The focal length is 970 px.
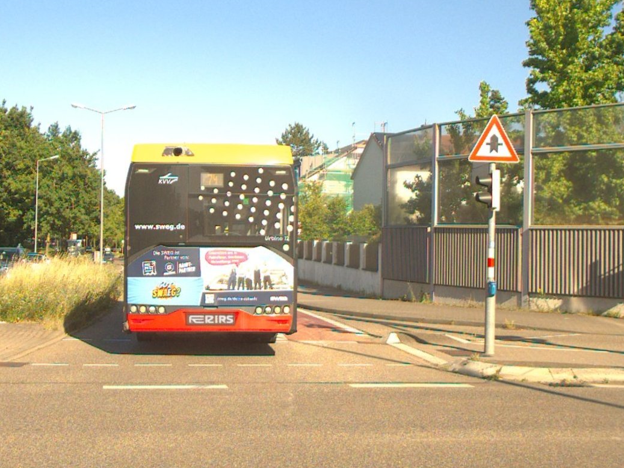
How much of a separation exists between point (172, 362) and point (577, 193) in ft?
64.4

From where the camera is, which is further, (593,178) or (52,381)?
(593,178)

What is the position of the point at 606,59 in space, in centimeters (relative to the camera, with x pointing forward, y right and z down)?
(3039, 893, -509)

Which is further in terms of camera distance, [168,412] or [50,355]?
[50,355]

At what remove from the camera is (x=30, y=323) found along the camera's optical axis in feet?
62.1

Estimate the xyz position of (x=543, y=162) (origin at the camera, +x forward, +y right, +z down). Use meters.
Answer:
(30.12, 6.99, -2.06)

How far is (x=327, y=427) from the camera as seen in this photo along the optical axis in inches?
347

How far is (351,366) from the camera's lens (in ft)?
46.3

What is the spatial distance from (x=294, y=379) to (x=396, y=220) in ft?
73.4

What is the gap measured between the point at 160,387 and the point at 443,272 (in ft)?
66.9

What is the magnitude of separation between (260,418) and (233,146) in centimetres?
546

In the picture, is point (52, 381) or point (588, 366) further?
point (588, 366)

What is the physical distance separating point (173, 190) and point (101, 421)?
5.22 meters

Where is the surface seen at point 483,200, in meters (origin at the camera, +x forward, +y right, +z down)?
(29.93, 5.16, -0.98)

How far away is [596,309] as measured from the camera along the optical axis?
2656cm

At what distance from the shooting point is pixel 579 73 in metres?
29.2

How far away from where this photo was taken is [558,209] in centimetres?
2934

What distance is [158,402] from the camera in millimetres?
10173

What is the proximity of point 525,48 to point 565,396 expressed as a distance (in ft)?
65.8

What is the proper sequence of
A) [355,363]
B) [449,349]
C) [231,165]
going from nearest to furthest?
[231,165]
[355,363]
[449,349]

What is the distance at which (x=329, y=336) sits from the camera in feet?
65.6

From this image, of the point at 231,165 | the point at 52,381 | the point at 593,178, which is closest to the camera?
the point at 52,381

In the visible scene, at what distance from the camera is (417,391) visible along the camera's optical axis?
11.3 metres
